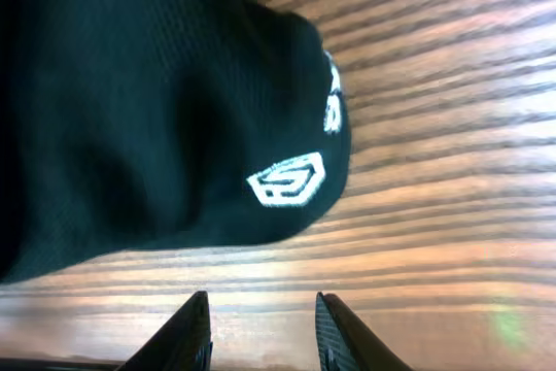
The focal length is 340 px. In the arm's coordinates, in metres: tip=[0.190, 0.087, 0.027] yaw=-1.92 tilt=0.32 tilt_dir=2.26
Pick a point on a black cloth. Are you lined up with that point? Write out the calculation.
Black cloth: pixel (128, 104)
Where the gripper would land: (287, 218)
Gap right in the picture ≈ -0.046 m
Gap up in the picture ≈ 0.044 m
Picture right, in the arm's axes = (cos(yaw), sin(yaw)) = (cos(-1.92), sin(-1.92)) = (-0.342, -0.940)
Picture up, in the arm's axes = (-sin(yaw), cos(yaw)) = (0.940, -0.342)
Move = gap right × picture right + gap up × picture up = -0.046 × (-0.342, -0.940) + 0.044 × (0.940, -0.342) = (0.057, 0.028) m
New position = tip + move = (0.190, 0.087) + (0.057, 0.028) = (0.247, 0.115) m
Distance to move = √(0.057² + 0.028²) = 0.064 m
Lined up (within 0.02 m)? 0.064 ≥ 0.02, so no
